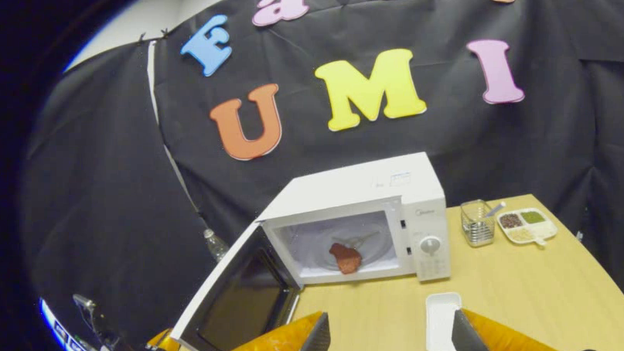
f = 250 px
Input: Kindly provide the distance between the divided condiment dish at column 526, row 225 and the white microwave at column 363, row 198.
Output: 49.8 centimeters
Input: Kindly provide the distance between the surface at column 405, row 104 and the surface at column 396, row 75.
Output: 13.4 centimeters
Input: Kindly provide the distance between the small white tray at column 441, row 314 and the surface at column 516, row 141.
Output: 76.1 centimeters
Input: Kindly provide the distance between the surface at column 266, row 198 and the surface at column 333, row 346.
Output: 76.9 centimeters
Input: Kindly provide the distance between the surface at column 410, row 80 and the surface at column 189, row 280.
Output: 120.9 centimeters
